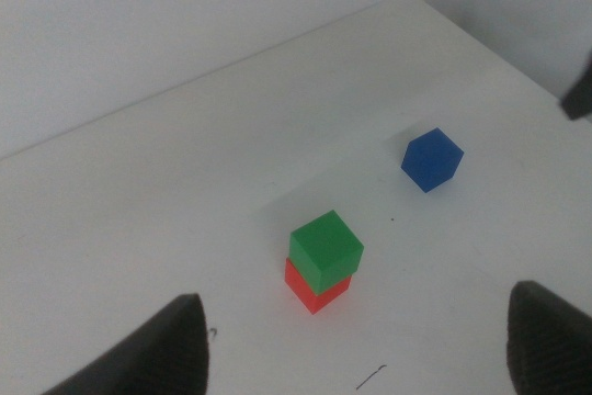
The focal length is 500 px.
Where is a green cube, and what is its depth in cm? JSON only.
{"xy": [326, 246], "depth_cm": 44.8}
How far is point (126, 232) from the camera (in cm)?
57.7
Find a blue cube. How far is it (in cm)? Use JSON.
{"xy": [433, 154], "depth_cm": 61.6}
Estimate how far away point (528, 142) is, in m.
0.74
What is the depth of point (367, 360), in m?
0.51
